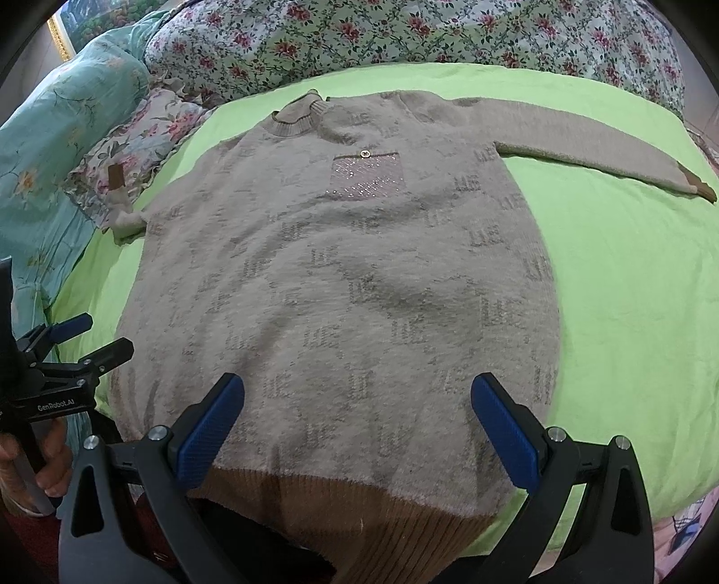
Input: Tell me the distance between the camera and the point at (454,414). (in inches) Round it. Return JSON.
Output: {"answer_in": 5}
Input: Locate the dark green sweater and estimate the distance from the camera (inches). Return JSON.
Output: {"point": null, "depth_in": null}
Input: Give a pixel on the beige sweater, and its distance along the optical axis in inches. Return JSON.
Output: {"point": [342, 279], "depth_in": 8}
